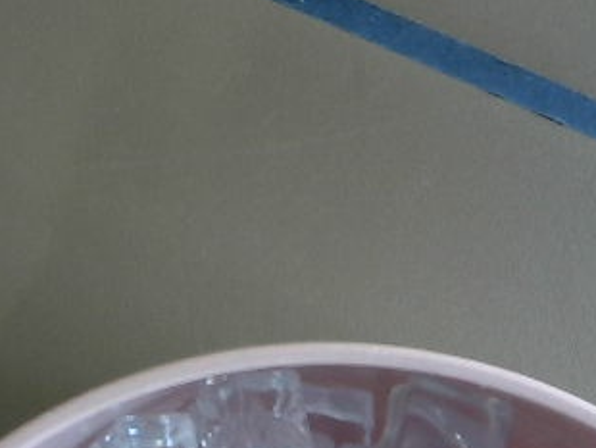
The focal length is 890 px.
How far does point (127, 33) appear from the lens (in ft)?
0.816

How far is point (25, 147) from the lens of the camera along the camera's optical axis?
0.817 ft

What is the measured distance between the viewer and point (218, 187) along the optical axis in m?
0.250

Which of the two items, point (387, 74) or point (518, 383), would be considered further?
point (387, 74)

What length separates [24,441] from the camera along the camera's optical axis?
0.151m

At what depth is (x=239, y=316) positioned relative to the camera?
0.251 m

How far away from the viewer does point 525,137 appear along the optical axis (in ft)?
0.824

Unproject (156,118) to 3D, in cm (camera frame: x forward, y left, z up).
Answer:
(24.9, 4.0, 3.0)

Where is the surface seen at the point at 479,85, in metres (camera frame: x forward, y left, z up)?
(0.251, -0.051, 0.039)

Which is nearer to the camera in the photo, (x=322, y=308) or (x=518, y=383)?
(x=518, y=383)

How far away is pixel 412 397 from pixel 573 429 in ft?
0.105

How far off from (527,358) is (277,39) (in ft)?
0.371

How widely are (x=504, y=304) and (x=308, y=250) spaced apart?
0.185 ft

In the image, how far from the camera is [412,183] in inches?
9.88

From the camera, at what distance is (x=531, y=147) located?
251mm

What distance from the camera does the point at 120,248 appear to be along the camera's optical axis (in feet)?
0.821

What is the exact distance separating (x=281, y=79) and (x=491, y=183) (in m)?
0.065

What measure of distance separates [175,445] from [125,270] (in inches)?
2.65

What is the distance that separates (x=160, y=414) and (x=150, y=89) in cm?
9.6

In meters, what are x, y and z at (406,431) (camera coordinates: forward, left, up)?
(0.190, -0.023, -0.043)

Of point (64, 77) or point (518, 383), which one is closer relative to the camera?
point (518, 383)
